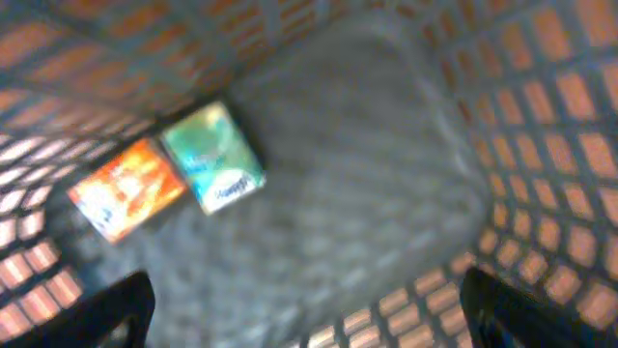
Operator: Current distance from fingertips to the teal packet in inches? Tell me briefly.
Robot: The straight-line distance between the gripper tips and the teal packet is 7.0in.
Operator: Teleop check — nudging the hand 3in forward, would it still be short of the orange pack? Write 1 for yes and 0 for no.
Robot: 1
Operator: Left or right of the claw is the orange pack? Tell me briefly.
Robot: The lateral correction needed for the orange pack is to the left.
